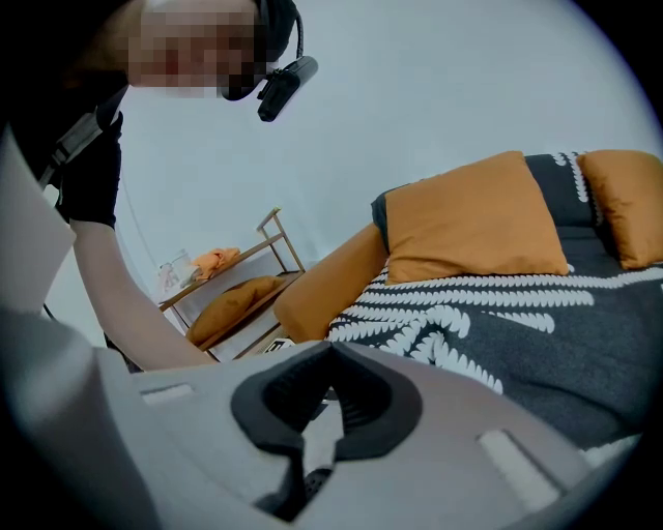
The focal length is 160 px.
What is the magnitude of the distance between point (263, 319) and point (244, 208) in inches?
29.62

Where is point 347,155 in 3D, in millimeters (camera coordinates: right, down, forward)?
(77, -560, 709)

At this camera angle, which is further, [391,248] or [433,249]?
[391,248]

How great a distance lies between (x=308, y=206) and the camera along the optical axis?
1042 millimetres

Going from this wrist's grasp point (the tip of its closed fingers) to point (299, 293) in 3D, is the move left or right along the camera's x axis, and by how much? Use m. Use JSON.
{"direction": "left", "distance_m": 0.082}

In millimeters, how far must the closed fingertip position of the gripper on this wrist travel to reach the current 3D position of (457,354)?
276

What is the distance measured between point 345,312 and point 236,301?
440mm

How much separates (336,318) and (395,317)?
0.173 m

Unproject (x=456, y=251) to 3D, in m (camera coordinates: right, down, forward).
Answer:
(0.323, -0.035, 0.345)

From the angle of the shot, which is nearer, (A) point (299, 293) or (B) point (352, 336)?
(B) point (352, 336)

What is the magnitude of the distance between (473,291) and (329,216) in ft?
2.811

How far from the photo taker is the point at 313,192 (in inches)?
37.48

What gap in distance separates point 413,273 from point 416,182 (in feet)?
1.123

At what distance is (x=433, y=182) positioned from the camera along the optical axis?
431 mm

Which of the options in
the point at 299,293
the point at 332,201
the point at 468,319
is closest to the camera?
the point at 468,319

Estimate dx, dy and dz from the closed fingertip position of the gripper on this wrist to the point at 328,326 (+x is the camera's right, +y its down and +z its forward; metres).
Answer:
(-0.004, 0.130, 0.335)

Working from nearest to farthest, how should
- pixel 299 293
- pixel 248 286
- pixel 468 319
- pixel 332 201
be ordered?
pixel 468 319, pixel 299 293, pixel 248 286, pixel 332 201

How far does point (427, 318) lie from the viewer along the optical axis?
0.315 meters

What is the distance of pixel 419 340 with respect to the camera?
0.281m

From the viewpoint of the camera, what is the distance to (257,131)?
90.2 centimetres

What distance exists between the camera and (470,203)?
32.7cm

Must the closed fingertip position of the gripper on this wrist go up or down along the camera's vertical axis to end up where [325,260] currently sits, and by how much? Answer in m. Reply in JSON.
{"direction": "up", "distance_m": 0.067}

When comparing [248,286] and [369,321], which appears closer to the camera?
[369,321]

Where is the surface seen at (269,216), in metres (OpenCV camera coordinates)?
(-0.333, -0.253, 0.779)

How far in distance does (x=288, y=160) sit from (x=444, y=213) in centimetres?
98.8

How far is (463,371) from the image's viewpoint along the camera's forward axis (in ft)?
0.607

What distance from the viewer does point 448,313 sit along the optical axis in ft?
0.962
